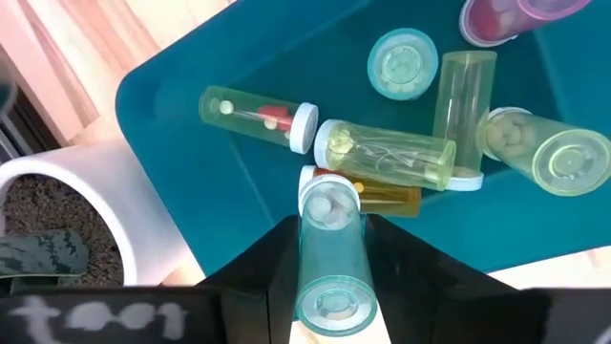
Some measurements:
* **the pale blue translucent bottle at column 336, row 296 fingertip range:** 3.1 centimetres
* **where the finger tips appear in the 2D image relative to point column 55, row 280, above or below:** above
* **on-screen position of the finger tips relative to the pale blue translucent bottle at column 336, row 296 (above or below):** above
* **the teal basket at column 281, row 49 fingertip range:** 10.4 centimetres
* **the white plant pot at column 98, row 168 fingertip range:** 12.0 centimetres
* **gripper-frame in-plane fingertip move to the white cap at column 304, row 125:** 1.2 centimetres left / 2.6 centimetres up
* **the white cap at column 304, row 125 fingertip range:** 6.2 centimetres
